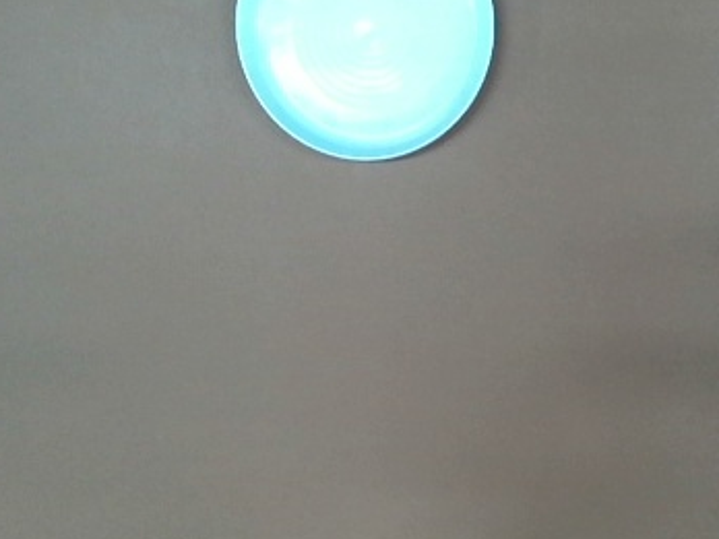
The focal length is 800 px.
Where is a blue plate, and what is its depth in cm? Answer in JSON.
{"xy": [366, 23], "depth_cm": 57.9}
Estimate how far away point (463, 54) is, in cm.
57.8
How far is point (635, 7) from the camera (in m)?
0.575
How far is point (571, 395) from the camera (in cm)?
63.1
